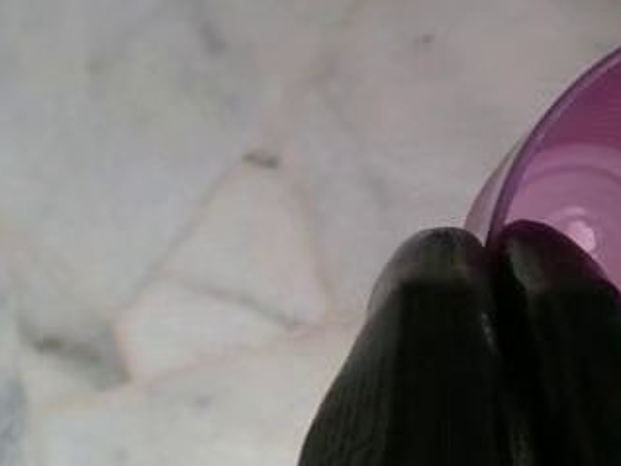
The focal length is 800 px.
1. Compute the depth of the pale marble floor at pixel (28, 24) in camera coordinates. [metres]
~0.859 metres
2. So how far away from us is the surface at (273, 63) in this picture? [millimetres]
~752 millimetres
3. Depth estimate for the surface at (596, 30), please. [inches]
~26.7 inches
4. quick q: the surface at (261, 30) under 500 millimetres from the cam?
nope
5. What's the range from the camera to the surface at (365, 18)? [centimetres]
~73.2 centimetres
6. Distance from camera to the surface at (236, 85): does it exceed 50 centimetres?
yep
